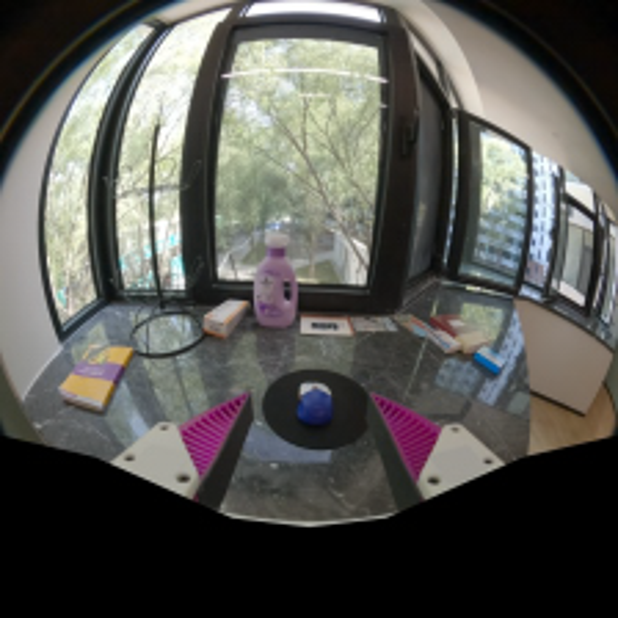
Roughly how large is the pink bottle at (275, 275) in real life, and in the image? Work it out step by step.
Real size ≈ 26.9 cm
Edge pixels: (275, 233), (275, 326)
Apparent size = 326 − 233 = 93 px
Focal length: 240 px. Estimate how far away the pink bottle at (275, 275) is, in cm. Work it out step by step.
Depth = focal length × real size / apparent size = 240 × 26.9 / 93 = 69.4 cm
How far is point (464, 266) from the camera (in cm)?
125.2
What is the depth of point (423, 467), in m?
0.07
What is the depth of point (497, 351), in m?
0.63
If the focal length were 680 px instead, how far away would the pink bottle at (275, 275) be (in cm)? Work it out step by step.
Depth = focal length × real size / apparent size = 680 × 26.9 / 93 = 196.7 cm
